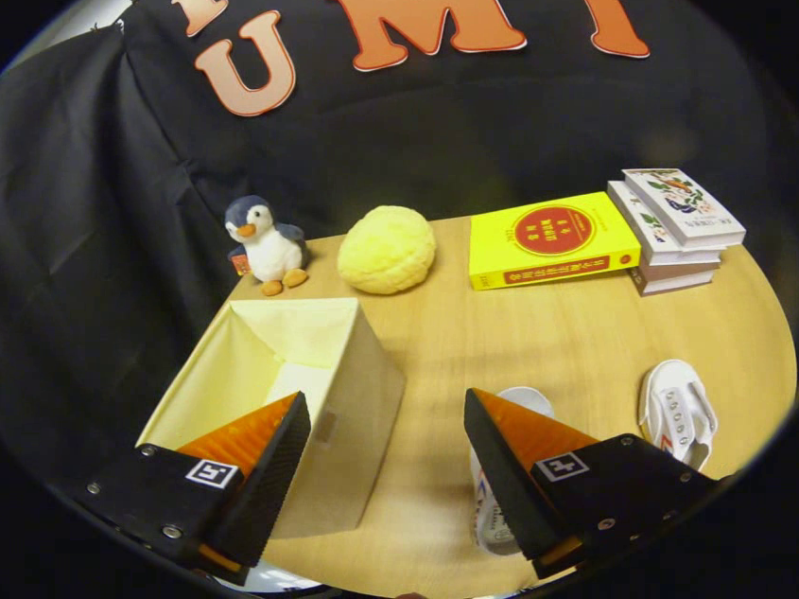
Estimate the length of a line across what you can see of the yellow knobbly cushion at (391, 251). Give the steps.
True size ~ 14.8 cm
Opposite edges: (343, 239), (433, 262)
Size in pixels = sqrt((433 - 343)**2 + (262 - 239)**2) = 93 px
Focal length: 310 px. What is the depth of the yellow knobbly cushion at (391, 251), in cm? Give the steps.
Depth = focal length * true size / size in pixels = 310 * 14.8 / 93 = 49.3 cm
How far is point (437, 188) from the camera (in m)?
0.681
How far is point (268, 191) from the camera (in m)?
0.843
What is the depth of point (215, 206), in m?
0.915
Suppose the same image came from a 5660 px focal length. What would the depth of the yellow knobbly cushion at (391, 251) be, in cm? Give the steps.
Depth = focal length * true size / size in pixels = 5660 * 14.8 / 93 = 900.7 cm
